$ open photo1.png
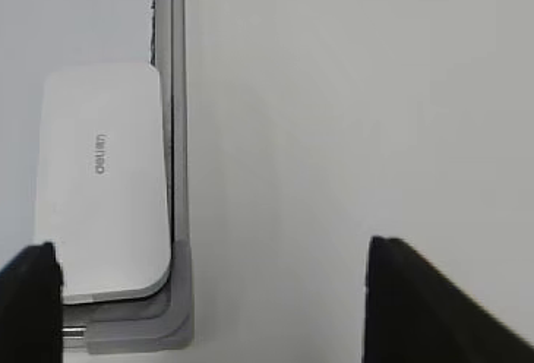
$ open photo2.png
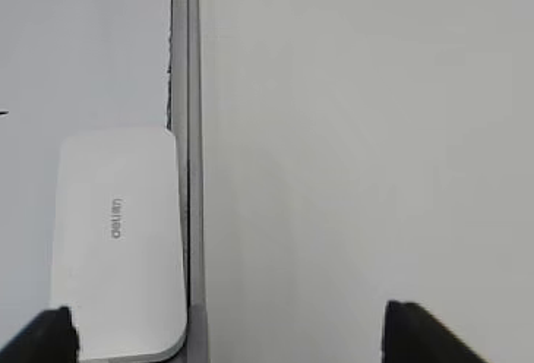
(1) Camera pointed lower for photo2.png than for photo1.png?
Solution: no
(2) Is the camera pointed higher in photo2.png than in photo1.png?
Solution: yes
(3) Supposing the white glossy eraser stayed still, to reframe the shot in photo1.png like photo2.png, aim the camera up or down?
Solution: up
